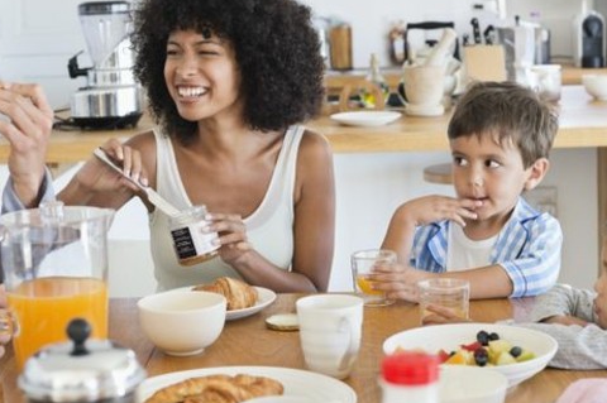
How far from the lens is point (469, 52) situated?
4113 millimetres

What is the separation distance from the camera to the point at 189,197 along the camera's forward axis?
253cm

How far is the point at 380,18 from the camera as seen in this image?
6.46 m

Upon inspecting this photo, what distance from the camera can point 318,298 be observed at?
1.75m

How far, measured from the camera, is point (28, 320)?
4.78 ft

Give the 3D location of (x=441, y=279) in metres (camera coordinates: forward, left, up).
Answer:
(1.83, -0.21, -0.12)

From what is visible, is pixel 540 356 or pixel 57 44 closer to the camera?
pixel 540 356

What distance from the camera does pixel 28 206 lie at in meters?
2.18

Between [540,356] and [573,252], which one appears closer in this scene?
[540,356]

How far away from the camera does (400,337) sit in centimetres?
165

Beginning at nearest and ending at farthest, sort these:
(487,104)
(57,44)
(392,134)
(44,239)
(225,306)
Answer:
(44,239) → (225,306) → (487,104) → (392,134) → (57,44)

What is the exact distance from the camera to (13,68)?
6.53m

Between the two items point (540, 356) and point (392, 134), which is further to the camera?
point (392, 134)

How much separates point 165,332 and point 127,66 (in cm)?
236

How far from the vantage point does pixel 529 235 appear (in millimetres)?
2266

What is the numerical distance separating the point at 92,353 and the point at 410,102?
3075 mm

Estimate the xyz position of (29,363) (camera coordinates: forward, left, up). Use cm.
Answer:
(95, 21, -13)

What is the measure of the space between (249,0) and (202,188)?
41cm

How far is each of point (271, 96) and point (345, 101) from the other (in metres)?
1.60

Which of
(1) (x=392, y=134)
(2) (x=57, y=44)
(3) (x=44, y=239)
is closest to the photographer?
(3) (x=44, y=239)

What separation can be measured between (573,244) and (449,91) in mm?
655

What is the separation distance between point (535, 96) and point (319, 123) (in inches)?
57.9

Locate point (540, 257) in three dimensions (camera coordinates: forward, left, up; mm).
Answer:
(2102, -404, -94)
